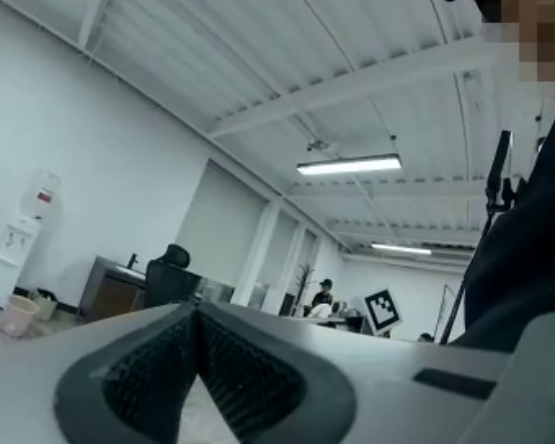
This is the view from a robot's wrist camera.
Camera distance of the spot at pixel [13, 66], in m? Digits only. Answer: 1.244
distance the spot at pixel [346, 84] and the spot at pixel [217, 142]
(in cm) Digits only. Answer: 195.3
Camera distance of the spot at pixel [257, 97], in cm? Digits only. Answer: 245.1
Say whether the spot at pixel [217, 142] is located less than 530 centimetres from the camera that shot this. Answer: yes
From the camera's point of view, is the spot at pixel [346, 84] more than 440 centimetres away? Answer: no
